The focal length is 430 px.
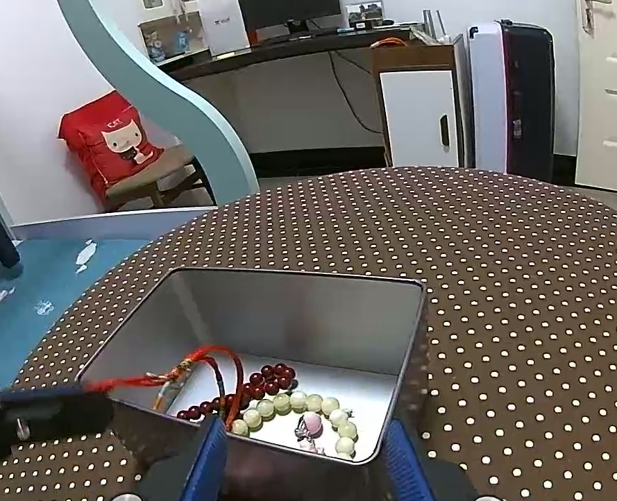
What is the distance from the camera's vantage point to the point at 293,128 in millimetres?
2399

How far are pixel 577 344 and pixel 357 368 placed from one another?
0.445ft

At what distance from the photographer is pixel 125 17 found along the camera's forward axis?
1.64 metres

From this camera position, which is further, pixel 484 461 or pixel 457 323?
pixel 457 323

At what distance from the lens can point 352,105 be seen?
219.4 centimetres

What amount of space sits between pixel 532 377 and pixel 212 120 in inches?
29.29

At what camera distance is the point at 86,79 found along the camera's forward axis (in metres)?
1.65

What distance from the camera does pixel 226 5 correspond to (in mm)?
2017

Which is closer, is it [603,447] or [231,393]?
[603,447]

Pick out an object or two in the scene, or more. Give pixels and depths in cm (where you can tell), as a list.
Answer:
- tin box (196, 311): 25.0 cm
- dotted worktop (584, 352): 20.7 cm
- red cord (161, 378)
- beaded bracelets (301, 406)

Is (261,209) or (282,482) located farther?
(261,209)

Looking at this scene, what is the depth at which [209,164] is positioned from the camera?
2.824 ft

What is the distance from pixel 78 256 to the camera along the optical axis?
43.67 inches

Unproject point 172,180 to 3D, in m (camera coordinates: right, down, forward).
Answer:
(-0.584, -0.315, 1.780)

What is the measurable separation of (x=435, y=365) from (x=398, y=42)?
4.745 feet

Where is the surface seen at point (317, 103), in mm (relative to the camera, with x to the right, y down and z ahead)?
(49, -809, 2257)

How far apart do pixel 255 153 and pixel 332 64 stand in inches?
29.67

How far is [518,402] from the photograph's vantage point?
19.2 cm
